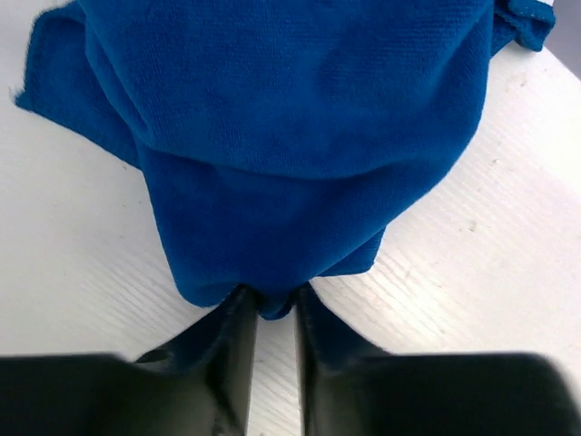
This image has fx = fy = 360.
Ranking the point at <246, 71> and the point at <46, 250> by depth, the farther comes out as the point at <46, 250>.
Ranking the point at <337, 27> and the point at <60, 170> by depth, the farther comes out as the point at <60, 170>.
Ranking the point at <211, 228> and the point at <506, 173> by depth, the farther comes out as the point at <506, 173>.
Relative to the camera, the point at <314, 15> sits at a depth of 0.103 metres.
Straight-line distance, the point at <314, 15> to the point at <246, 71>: 0.026 metres.
